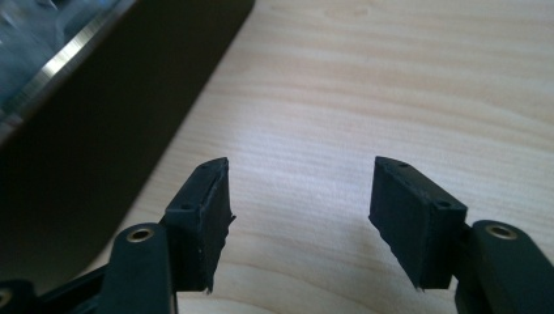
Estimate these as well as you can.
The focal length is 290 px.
Prompt: In terms of distance to the camera, which is greater: the surface at x=465, y=102 or the surface at x=413, y=295?
A. the surface at x=465, y=102
B. the surface at x=413, y=295
Response: A

Prompt: Which has the larger distance to the camera, the surface at x=192, y=79 or the surface at x=96, y=75?
A. the surface at x=96, y=75
B. the surface at x=192, y=79
Response: B

Prompt: What is the depth value of the surface at x=365, y=29?
A. 0.178 m
B. 0.252 m
Response: A

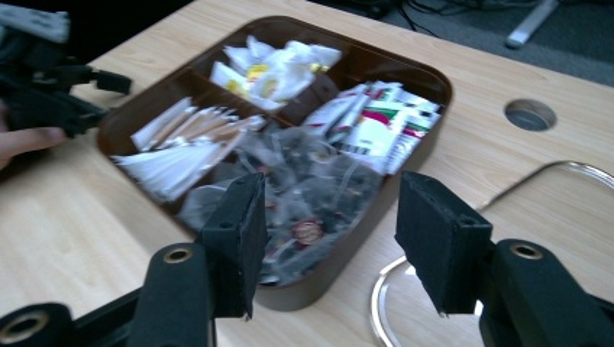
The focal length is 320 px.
Prompt: In terms of distance to the camera, which is greater: the surface at x=520, y=22 or the surface at x=309, y=242?
A. the surface at x=520, y=22
B. the surface at x=309, y=242
Response: A

Prompt: Which has the larger distance to the camera, the surface at x=61, y=75 or the surface at x=307, y=184?
A. the surface at x=307, y=184
B. the surface at x=61, y=75
Response: B

Prompt: What is the depth value of the surface at x=535, y=88?
A. 0.756 m
B. 0.351 m
Response: B

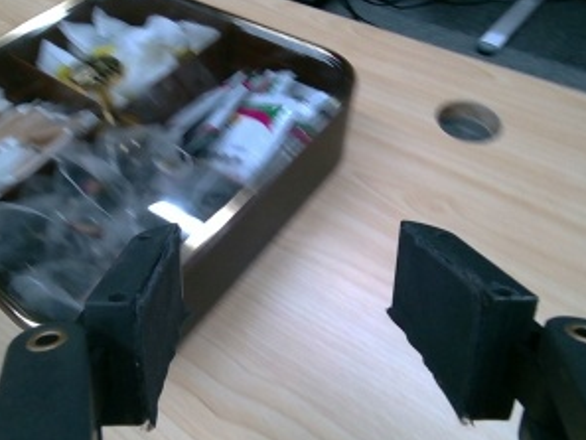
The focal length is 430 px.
Prompt: In terms of distance to the camera, which is greater: the surface at x=498, y=131 or the surface at x=123, y=279?
A. the surface at x=123, y=279
B. the surface at x=498, y=131
Response: B

Prompt: Which has the larger distance to the camera, the surface at x=95, y=322 or the surface at x=194, y=79?
A. the surface at x=194, y=79
B. the surface at x=95, y=322
Response: A

Prompt: What is the depth value of the surface at x=350, y=348?
A. 0.373 m
B. 0.241 m
C. 0.156 m
D. 0.575 m
Response: B

